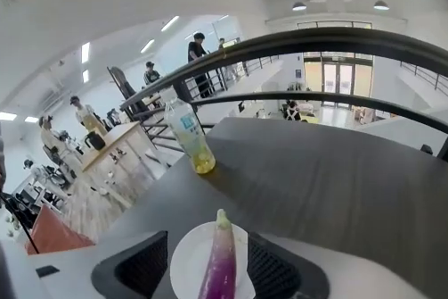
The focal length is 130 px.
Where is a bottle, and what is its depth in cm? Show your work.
Position in the image: (193, 143)
Opposite edges: (174, 136), (200, 124)
Span in the image = √((200 − 174)² + (136 − 124)²) = 29 px
Actual span ≈ 6.2 cm
Depth = focal length × actual span ÷ span in the image = 130 × 6.2 ÷ 29 = 27.8 cm
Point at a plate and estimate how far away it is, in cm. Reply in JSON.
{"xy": [186, 276], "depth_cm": 18.5}
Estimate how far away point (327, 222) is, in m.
0.165
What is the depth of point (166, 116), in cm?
25.7
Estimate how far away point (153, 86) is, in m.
0.881
